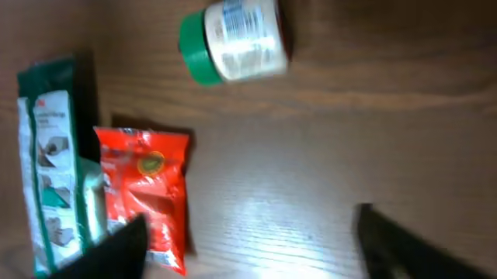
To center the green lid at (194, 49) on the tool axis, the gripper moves 0.042 m left and 0.053 m up.
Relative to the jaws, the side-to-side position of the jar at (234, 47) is 0.010 m left.
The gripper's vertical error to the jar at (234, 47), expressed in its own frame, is 0.055 m up.
